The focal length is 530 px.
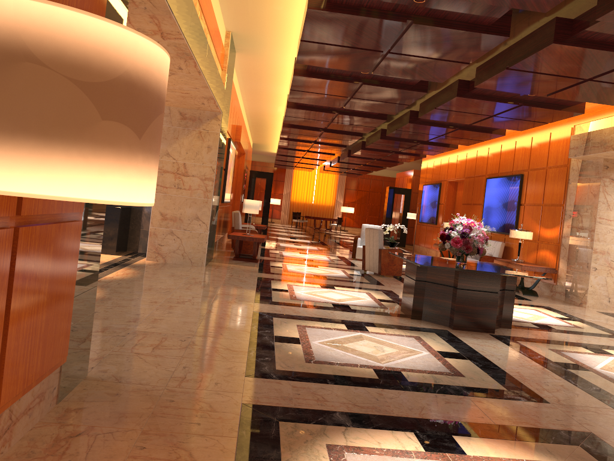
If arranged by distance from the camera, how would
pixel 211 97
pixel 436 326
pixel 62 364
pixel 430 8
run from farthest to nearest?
pixel 211 97 > pixel 436 326 > pixel 430 8 > pixel 62 364

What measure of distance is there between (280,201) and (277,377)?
98.5 feet

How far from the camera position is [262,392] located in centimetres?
353

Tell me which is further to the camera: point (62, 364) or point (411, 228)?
point (411, 228)

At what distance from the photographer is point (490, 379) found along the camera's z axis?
445cm

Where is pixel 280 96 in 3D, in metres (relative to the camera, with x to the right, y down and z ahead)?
(-0.72, -3.09, 14.64)

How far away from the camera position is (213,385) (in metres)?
3.57

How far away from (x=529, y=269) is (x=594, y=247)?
1.22 meters

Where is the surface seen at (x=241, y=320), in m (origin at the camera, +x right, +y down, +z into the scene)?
(-0.68, 1.16, 5.58)

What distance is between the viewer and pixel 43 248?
8.05ft

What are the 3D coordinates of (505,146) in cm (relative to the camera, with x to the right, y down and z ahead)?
(509, -160, 1359)

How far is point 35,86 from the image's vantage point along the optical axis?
20.4 inches

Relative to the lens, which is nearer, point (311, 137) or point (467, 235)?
point (467, 235)

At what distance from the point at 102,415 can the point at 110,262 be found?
6146 mm

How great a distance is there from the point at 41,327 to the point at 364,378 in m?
2.42

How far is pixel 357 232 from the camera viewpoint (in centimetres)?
3307

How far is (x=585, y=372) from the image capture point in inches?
198

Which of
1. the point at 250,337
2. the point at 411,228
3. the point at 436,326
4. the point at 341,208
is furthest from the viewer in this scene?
the point at 341,208

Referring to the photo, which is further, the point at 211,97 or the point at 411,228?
the point at 411,228

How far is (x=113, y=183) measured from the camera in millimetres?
577

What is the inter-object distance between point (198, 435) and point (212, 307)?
10.8 ft

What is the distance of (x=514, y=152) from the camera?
42.9 ft

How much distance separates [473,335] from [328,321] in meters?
1.69
